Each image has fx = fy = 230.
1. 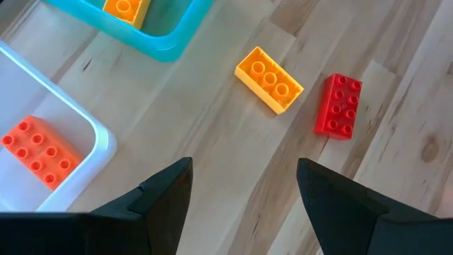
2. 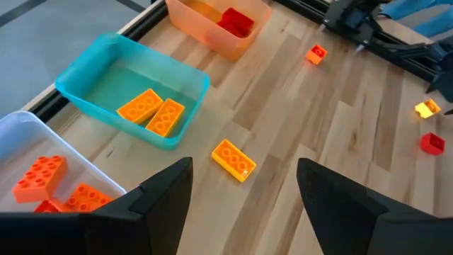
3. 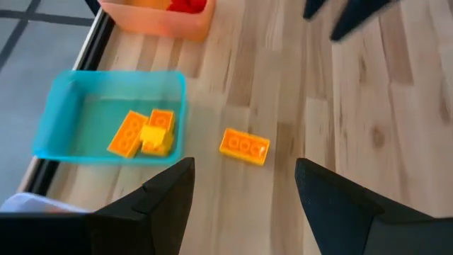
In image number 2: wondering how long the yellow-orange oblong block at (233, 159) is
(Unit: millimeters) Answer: The length of the yellow-orange oblong block at (233, 159) is about 68 millimeters.
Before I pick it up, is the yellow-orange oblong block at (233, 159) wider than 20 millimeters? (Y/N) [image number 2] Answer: Y
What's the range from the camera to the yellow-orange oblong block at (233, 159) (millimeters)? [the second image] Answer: The camera is separated from the yellow-orange oblong block at (233, 159) by 358 millimeters.
